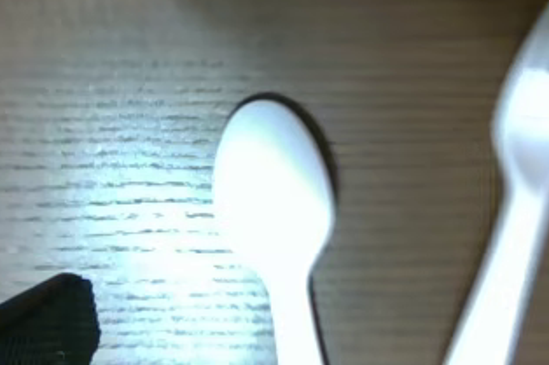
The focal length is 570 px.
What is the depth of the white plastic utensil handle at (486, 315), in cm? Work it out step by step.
Actual span ≈ 1.9 cm
Opposite edges: (465, 308), (520, 326)
Apparent span = √((520 - 465)² + (326 - 308)²) = 58 px
Distance = focal length · actual span / apparent span = 570 · 1.9 / 58 = 18.7 cm
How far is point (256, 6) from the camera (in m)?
0.15
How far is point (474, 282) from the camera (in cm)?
17.9
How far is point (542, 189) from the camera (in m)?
0.17
